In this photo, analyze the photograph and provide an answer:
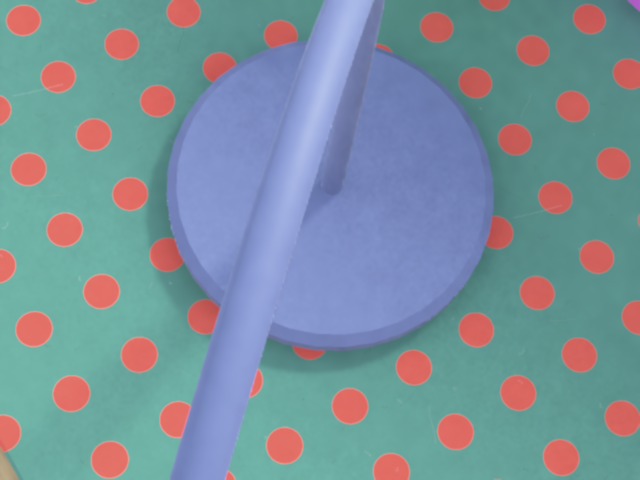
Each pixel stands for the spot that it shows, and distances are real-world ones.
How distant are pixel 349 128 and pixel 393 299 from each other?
4.39 inches

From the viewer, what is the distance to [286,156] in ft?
1.02

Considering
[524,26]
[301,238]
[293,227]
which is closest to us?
[293,227]

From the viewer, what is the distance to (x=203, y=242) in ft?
2.36

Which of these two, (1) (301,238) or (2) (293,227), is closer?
(2) (293,227)

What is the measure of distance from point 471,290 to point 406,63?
0.406ft

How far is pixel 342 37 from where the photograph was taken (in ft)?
1.10

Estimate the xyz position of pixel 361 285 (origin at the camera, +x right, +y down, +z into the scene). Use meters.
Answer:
(0.021, 0.023, 0.718)

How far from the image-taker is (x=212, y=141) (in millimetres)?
736

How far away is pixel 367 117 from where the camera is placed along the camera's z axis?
0.75 metres

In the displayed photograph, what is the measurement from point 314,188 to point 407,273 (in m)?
0.06

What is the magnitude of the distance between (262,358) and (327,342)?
0.04m

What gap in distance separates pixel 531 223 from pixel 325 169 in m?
0.12

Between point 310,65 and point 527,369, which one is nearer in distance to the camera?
point 310,65

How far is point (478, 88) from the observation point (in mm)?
776

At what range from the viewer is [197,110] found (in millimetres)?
742

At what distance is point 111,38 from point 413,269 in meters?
0.20

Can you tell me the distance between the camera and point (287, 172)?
31.0cm

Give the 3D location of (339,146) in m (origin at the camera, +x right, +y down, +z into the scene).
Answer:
(0.009, -0.043, 0.666)

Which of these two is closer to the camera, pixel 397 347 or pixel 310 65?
pixel 310 65

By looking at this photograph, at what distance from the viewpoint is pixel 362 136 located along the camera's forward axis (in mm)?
743

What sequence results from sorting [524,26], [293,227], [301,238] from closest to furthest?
[293,227] → [301,238] → [524,26]

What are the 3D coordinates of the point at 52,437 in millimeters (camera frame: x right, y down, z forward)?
(-129, 95, 701)
